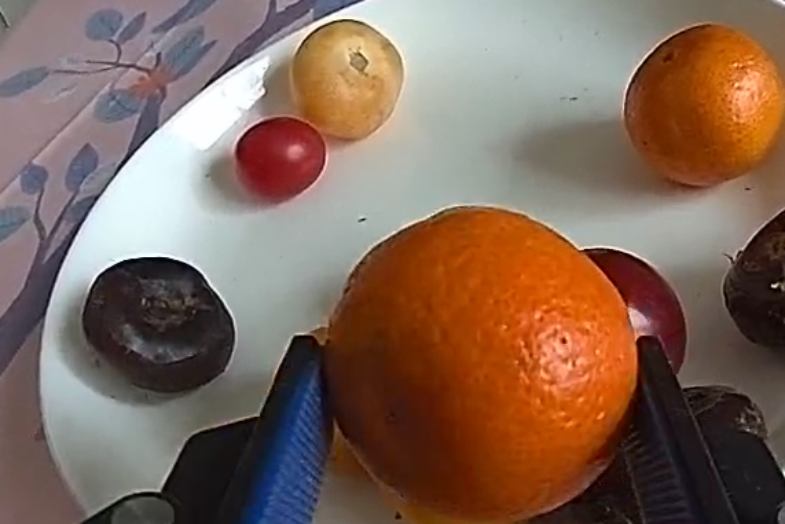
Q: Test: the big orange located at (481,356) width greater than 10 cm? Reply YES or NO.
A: NO
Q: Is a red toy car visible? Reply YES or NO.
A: NO
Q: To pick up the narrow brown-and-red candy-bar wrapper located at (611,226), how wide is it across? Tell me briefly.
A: There isn't a narrow brown-and-red candy-bar wrapper in this view.
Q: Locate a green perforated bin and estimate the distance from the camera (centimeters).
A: I can't see the green perforated bin here.
